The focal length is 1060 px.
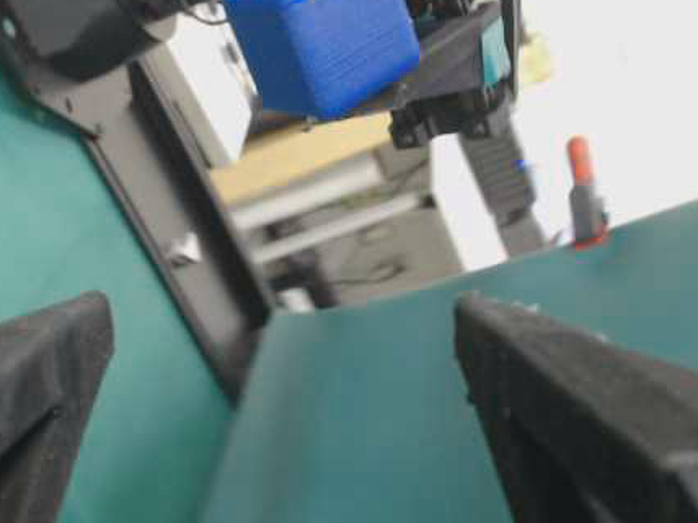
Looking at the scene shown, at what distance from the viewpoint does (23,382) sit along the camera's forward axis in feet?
0.381

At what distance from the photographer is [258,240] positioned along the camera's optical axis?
81.31 inches

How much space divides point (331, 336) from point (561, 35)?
1813 millimetres

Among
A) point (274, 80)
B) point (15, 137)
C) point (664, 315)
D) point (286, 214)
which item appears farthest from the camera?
point (286, 214)

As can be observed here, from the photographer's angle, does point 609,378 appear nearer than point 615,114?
Yes

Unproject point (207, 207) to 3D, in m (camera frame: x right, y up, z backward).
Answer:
(-0.120, 0.046, -0.900)

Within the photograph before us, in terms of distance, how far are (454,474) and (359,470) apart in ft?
0.238

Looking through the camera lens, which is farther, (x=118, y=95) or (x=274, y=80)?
(x=118, y=95)

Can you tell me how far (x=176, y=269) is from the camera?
83.3cm

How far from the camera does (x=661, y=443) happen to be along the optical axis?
0.302 feet

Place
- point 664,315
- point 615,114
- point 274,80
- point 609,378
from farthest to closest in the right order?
point 615,114 → point 664,315 → point 274,80 → point 609,378

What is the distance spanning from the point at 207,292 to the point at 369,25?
587 mm

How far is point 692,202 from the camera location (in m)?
0.880

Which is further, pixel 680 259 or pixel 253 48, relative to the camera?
pixel 680 259

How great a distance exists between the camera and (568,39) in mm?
2533

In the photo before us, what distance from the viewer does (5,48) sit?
2.184 feet

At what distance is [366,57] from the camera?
315 millimetres

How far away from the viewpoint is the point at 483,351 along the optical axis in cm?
14.9

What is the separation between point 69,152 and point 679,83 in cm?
207.6

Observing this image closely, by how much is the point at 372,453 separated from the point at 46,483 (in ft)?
2.093

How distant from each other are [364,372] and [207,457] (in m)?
0.140

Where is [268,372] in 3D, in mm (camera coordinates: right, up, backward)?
(-68, -93, -885)

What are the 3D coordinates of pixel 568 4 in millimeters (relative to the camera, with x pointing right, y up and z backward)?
(513, 603, -2512)
